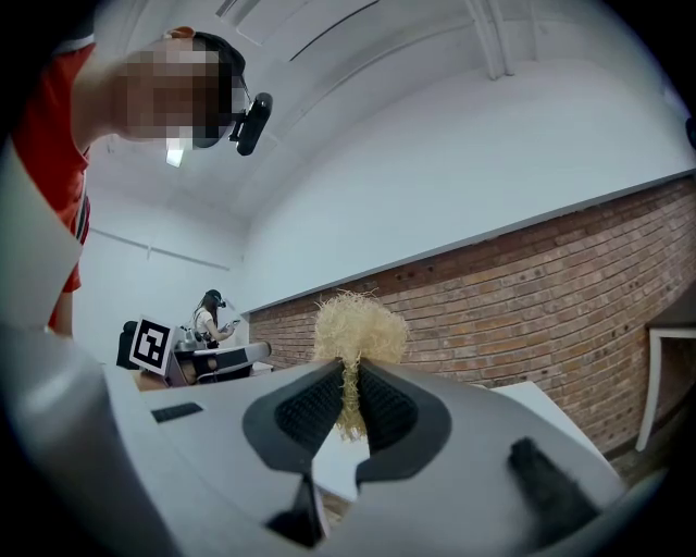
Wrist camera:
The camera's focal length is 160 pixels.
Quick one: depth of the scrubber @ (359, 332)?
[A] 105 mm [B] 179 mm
A
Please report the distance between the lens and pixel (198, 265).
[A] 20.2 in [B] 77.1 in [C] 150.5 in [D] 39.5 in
B
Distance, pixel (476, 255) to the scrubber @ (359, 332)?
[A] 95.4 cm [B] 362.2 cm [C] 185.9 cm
A
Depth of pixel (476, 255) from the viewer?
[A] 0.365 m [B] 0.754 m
B
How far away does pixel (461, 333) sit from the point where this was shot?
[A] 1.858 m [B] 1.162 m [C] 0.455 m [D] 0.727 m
D
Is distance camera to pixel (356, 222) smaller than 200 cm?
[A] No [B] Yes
B
